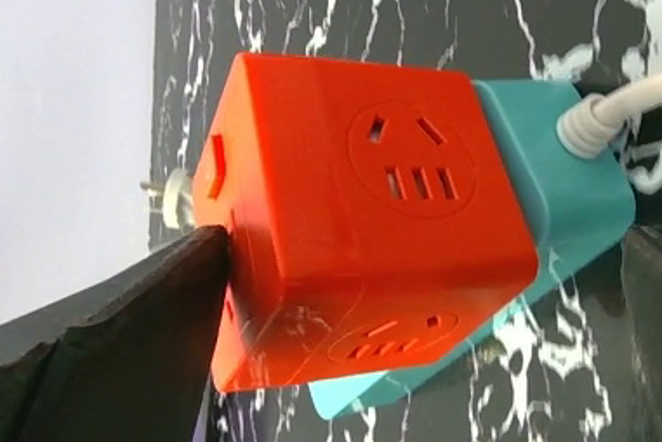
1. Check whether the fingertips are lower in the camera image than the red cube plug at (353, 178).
Yes.
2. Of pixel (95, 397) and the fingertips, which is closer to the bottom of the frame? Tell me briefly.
Pixel (95, 397) is nearer the bottom of the frame than the fingertips.
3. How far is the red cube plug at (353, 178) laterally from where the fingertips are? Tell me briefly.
From here, 1.3 cm left.
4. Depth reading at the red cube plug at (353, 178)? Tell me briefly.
It's 13.1 cm away.
